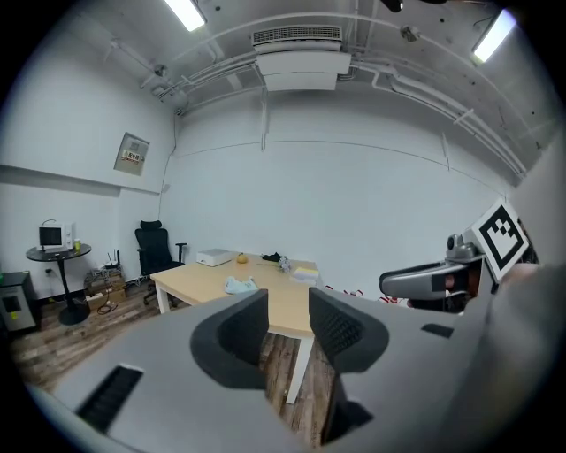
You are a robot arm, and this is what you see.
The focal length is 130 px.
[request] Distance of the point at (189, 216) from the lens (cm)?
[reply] 171 centimetres
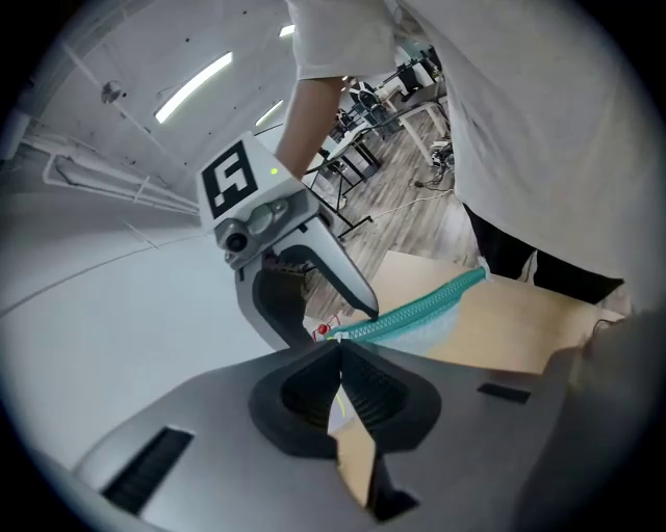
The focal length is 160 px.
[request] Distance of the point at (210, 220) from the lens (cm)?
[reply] 11 centimetres
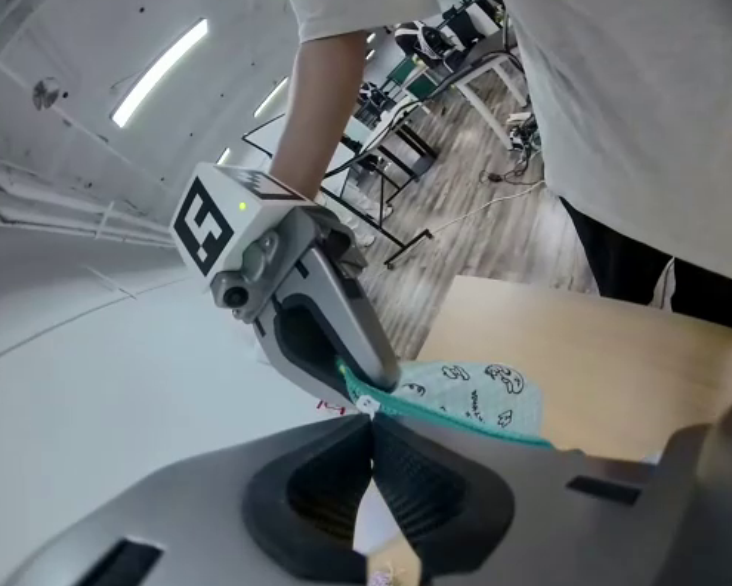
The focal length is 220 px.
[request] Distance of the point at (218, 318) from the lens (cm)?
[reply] 232 centimetres
